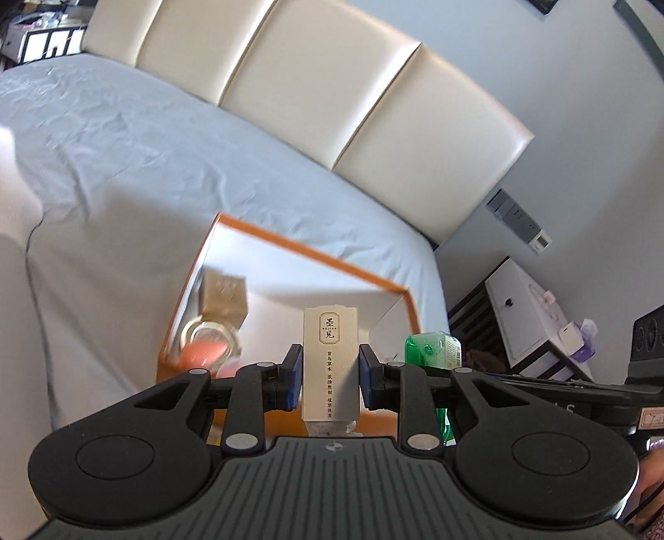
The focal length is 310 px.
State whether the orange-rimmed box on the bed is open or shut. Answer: It is open
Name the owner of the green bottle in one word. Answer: Unknown
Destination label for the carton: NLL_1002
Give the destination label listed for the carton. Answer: NLL_1002
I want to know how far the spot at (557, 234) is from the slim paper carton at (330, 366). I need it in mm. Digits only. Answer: 1265
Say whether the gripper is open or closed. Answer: Closed around a carton
